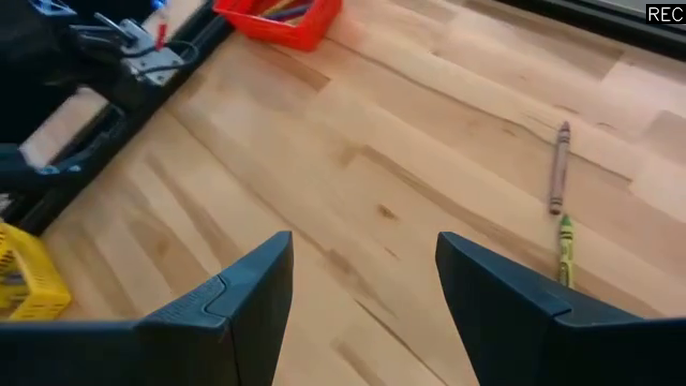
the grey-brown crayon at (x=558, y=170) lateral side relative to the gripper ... right
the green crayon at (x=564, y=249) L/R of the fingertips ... right
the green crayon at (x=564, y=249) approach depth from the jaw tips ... 6.2 inches
